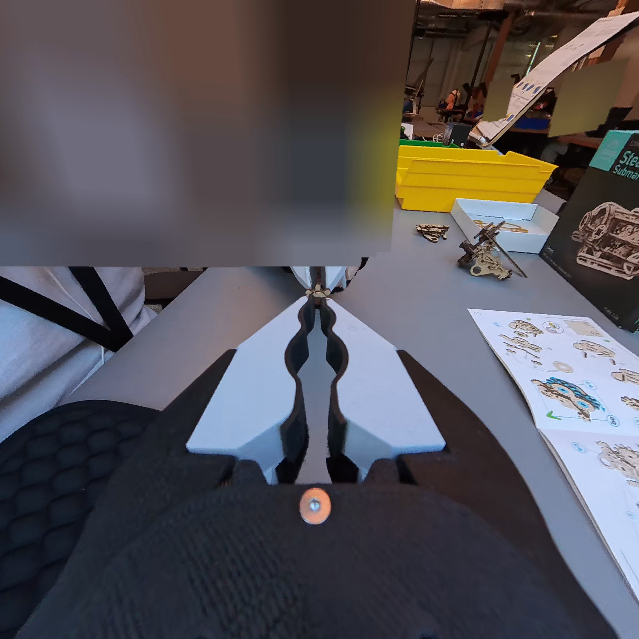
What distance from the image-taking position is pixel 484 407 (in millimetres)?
218

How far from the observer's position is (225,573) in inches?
1.67

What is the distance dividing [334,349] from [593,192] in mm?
470

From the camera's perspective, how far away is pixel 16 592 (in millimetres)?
117

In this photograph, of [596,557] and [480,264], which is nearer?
[596,557]

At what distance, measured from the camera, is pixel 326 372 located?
24.2 centimetres

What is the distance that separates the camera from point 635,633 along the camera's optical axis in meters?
0.13

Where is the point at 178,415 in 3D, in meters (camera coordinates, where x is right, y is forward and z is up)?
(-0.038, 0.072, -0.026)

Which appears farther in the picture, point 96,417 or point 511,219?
point 511,219

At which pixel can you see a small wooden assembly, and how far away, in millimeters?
[432,231], 487 millimeters

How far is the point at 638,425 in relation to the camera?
20.5 centimetres

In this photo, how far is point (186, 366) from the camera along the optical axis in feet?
0.79

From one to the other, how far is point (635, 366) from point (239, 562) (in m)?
0.37

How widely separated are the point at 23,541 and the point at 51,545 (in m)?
0.01

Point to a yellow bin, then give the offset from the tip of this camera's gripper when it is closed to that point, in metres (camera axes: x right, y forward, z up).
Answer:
(467,179), offset (0.305, 0.398, 0.274)

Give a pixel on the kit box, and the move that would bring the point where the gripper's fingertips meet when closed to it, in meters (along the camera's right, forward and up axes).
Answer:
(605, 242), offset (0.352, 0.176, 0.082)

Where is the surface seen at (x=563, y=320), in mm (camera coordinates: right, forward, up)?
(282, 310, -2)

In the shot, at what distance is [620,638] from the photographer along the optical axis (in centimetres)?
12.4

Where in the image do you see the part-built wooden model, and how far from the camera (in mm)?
(484, 257), 373 mm

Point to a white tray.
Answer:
(501, 221)

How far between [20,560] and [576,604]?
210 millimetres
